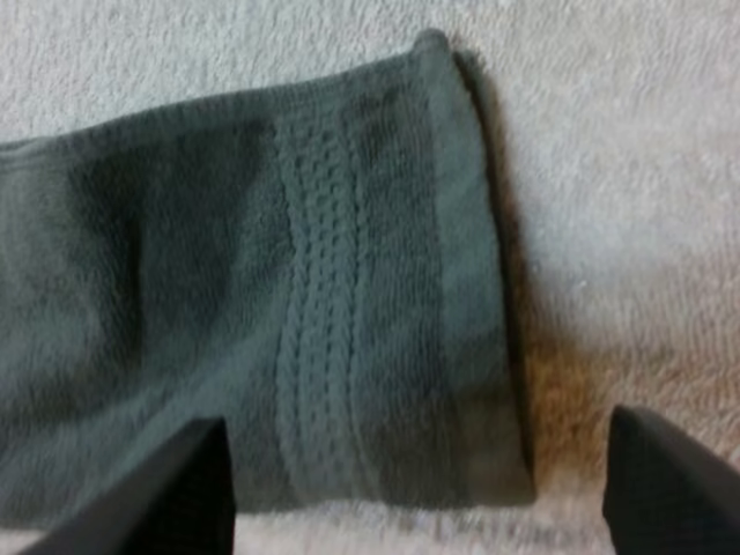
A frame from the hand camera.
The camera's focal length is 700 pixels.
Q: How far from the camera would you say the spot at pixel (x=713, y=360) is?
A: 0.196 metres
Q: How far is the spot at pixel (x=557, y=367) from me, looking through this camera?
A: 0.210 metres
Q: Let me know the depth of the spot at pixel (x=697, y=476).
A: 0.084 metres
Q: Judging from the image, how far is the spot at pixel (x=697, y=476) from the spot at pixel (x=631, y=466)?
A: 0.019 metres
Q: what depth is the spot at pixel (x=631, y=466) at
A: 0.103 metres
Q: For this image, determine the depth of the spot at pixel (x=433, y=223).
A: 0.217 metres
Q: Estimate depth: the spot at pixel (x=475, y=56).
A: 0.224 metres
